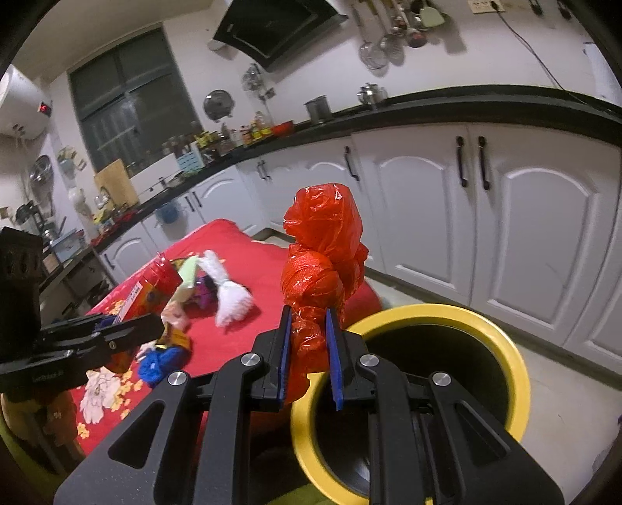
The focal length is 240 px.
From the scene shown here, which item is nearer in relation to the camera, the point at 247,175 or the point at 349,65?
the point at 349,65

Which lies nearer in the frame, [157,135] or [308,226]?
[308,226]

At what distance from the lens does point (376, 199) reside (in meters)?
0.773

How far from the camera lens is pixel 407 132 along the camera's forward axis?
1.699ft

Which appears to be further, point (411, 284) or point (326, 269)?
point (411, 284)

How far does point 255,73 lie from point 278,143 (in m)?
1.284

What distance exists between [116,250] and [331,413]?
173.7 centimetres

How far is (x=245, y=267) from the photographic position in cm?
42.5

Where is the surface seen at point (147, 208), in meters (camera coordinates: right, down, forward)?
(-1.121, -0.324, 1.351)

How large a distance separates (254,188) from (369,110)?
0.947 meters

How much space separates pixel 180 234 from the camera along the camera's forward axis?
5.013ft

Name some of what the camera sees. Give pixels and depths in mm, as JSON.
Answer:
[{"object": "yellow-rimmed black bin", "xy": [501, 336], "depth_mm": 199}, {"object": "bottle", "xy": [156, 288], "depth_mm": 129}, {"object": "crumpled red plastic bag", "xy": [323, 253], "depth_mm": 136}]

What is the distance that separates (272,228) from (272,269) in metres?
1.480

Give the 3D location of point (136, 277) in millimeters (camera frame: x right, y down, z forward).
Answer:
(-609, 80, 677)

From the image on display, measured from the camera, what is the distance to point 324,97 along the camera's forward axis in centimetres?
110.6

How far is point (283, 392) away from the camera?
0.229ft

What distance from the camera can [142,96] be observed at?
1491 mm

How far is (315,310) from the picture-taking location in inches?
4.69
